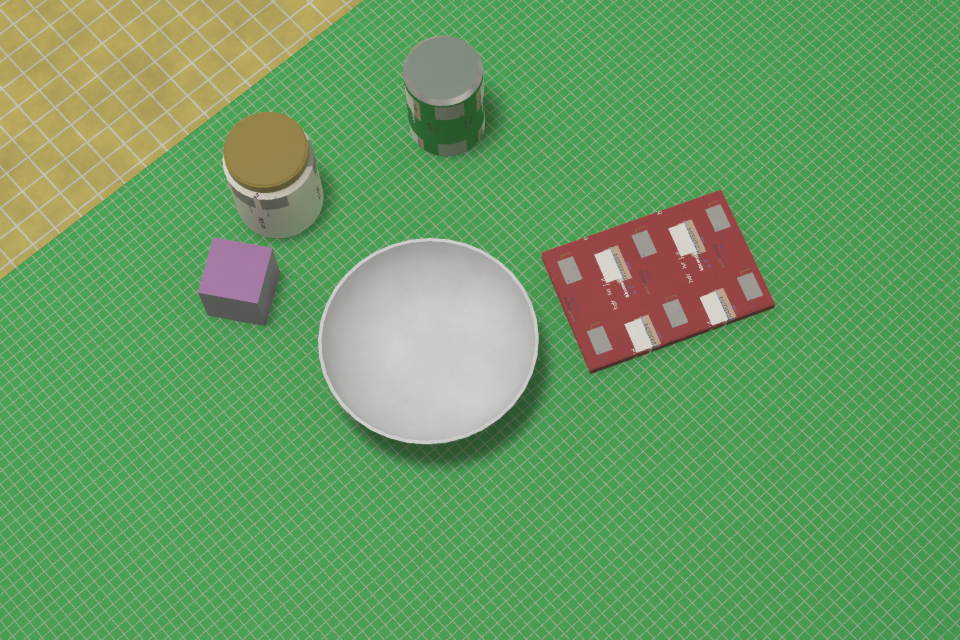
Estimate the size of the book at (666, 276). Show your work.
True size ≈ 18.4 cm
Endpoints: (565, 313), (748, 247)
Apparent size = √((748 − 565)² + (313 − 247)²) = 195 px
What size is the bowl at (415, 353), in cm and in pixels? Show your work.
True size ≈ 19.5 cm
Endpoints: (352, 416), (503, 266)
Apparent size = √((503 − 352)² + (416 − 266)²) = 213 px
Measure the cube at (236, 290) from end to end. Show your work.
True size ≈ 7.3 cm
Endpoints: (231, 319), (246, 243)
Apparent size = √((246 − 231)² + (319 − 243)²) = 77 px
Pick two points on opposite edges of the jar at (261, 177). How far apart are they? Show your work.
True size ≈ 8.1 cm
Endpoints: (229, 185), (316, 164)
Apparent size = √((316 − 229)² + (185 − 164)²) = 89 px
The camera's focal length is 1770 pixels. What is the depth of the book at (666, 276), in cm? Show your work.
Depth = focal length × true size / apparent size = 1770 × 18.4 / 195 = 167.0 cm
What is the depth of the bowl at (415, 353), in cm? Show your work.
Depth = focal length × true size / apparent size = 1770 × 19.5 / 213 = 162.0 cm
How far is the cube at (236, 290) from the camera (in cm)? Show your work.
Depth = focal length × true size / apparent size = 1770 × 7.3 / 77 = 167.8 cm
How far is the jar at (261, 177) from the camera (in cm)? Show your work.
Depth = focal length × true size / apparent size = 1770 × 8.1 / 89 = 161.1 cm
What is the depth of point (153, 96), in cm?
252.7
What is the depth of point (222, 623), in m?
1.553
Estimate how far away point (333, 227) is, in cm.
169.2
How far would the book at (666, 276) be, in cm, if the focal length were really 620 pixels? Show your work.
Depth = focal length × true size / apparent size = 620 × 18.4 / 195 = 58.5 cm
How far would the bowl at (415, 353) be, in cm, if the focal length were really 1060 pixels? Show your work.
Depth = focal length × true size / apparent size = 1060 × 19.5 / 213 = 97.0 cm
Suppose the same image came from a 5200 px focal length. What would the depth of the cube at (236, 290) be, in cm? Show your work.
Depth = focal length × true size / apparent size = 5200 × 7.3 / 77 = 493.0 cm
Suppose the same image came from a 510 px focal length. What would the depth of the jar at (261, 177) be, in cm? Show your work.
Depth = focal length × true size / apparent size = 510 × 8.1 / 89 = 46.4 cm
